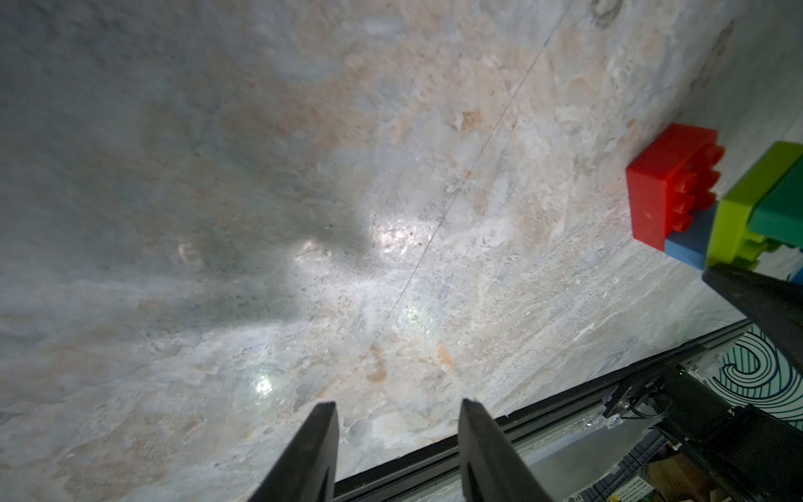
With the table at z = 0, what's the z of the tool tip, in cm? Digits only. 4.2
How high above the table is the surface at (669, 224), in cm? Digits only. 2.0
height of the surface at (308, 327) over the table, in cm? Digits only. 0.0
